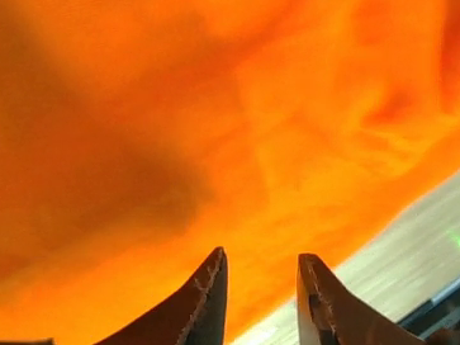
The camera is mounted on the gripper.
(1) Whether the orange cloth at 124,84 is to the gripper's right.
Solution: no
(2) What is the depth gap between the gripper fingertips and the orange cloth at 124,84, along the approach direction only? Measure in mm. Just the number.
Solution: 11
